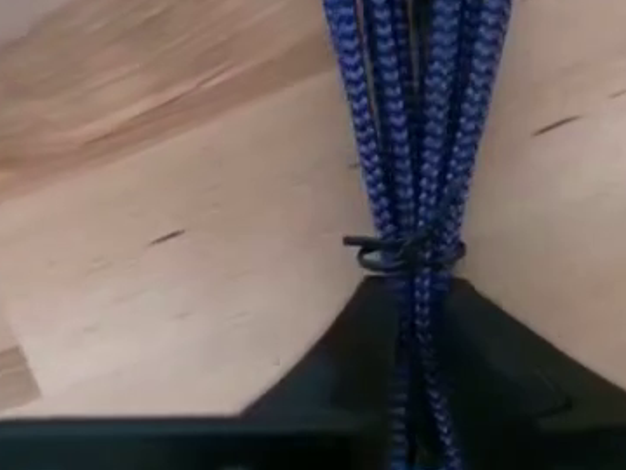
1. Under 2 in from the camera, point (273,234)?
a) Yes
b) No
b) No
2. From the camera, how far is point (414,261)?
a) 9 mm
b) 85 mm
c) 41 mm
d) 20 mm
b) 85 mm
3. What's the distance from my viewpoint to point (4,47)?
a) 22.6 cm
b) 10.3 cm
b) 10.3 cm
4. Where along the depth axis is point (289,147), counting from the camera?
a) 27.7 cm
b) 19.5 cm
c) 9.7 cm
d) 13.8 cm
c) 9.7 cm
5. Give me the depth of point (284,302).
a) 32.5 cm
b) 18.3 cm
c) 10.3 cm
c) 10.3 cm
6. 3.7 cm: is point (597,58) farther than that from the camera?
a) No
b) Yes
b) Yes
